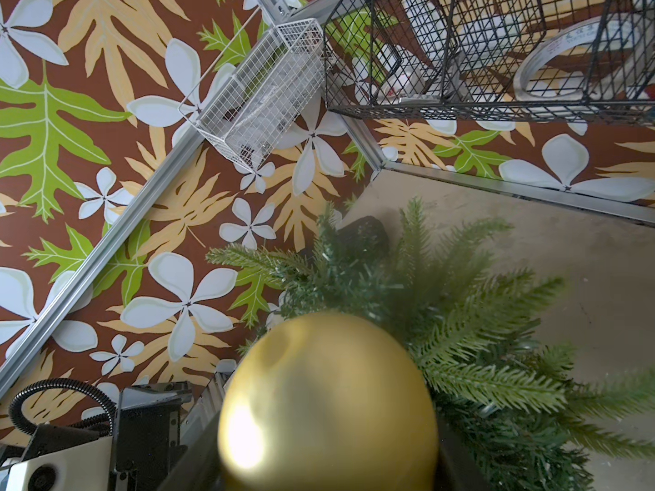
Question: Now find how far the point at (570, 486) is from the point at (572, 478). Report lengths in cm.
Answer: About 0.7 centimeters.

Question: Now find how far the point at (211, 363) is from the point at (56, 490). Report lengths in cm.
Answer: About 61.3 centimeters.

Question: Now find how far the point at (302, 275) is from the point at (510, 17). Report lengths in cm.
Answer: About 39.3 centimeters.

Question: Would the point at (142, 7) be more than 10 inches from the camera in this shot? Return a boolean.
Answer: True

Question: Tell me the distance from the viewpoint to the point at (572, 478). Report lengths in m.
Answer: About 0.188 meters.

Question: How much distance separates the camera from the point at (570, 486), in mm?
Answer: About 190 millimeters.

